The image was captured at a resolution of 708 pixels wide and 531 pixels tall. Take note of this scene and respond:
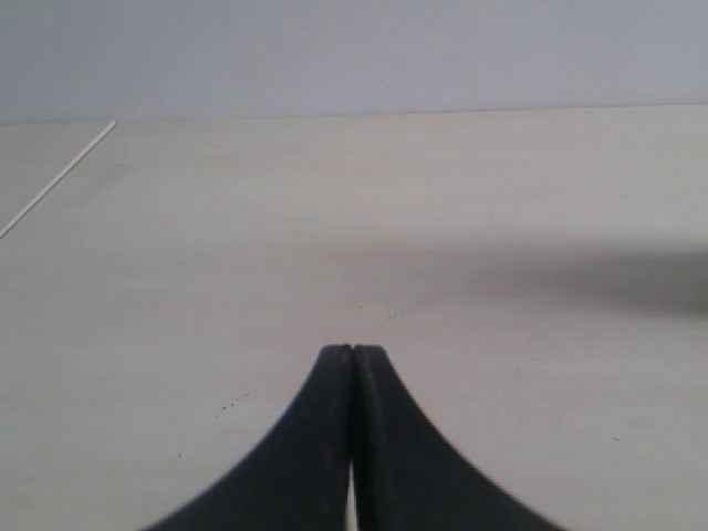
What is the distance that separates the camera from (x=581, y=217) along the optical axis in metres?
0.46

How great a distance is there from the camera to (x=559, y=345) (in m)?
0.34

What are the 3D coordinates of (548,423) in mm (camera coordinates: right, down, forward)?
(108, 100, 301)

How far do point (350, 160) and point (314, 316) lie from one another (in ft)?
0.77

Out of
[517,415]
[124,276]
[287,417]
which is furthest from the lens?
[124,276]

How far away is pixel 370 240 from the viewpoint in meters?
0.45

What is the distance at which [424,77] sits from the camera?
631 millimetres

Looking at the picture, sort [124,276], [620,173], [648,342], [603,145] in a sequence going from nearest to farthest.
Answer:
[648,342]
[124,276]
[620,173]
[603,145]

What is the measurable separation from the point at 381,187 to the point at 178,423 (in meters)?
0.29

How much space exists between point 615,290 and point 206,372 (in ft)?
0.93

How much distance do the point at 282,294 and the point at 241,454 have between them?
12.8cm

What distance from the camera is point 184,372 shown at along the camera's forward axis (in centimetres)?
34.6

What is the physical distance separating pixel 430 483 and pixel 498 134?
1.873ft

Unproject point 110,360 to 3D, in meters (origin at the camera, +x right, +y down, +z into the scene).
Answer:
(-0.158, 0.078, 0.358)

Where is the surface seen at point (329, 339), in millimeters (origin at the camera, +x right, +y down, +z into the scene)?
(-15, 65, 361)

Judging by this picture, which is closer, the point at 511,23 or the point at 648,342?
the point at 648,342

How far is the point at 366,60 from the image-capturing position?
0.62 meters

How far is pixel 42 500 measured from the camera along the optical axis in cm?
28.2

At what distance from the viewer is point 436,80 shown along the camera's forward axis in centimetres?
63.2

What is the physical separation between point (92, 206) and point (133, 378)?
241mm

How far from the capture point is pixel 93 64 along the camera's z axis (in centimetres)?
64.7

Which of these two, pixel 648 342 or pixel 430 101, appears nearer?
pixel 648 342

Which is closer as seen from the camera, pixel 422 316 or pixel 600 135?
pixel 422 316
